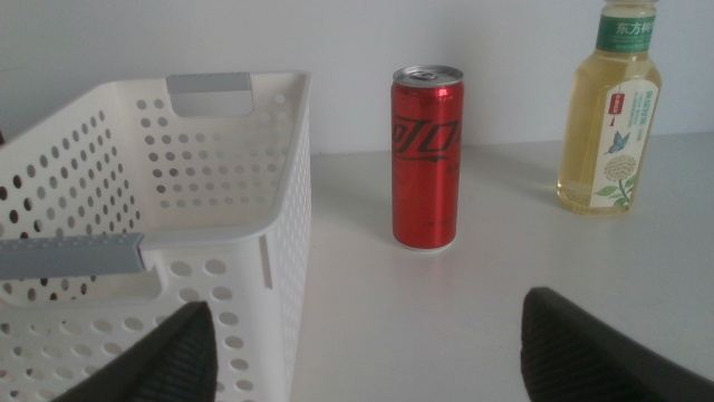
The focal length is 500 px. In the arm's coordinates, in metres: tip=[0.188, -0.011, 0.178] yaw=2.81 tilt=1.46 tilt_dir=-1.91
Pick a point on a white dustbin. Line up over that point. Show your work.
White dustbin: pixel (223, 168)
Spot straight below the gripper: below the image
Offset right in the image ≈ -0.130 m
Offset up in the image ≈ 0.347 m
Image right, in the arm's axes = (cos(yaw), sin(yaw)) = (cos(2.81), sin(2.81)) = (-0.946, 0.326)
Image up, in the arm's axes = (-sin(yaw), cos(yaw)) = (-0.326, -0.946)
Move = offset right * image right + offset up * image up = -0.130 * (-0.946, 0.326) + 0.347 * (-0.326, -0.946) = (0.010, -0.371) m
Goal = tip + move = (0.188, -0.011) + (0.010, -0.371) = (0.198, -0.382) m
Length of the move = sqrt(0.010^2 + (-0.371)^2) = 0.371 m
Already lined up (within 0.02 m)? 0.371 >= 0.02, so no
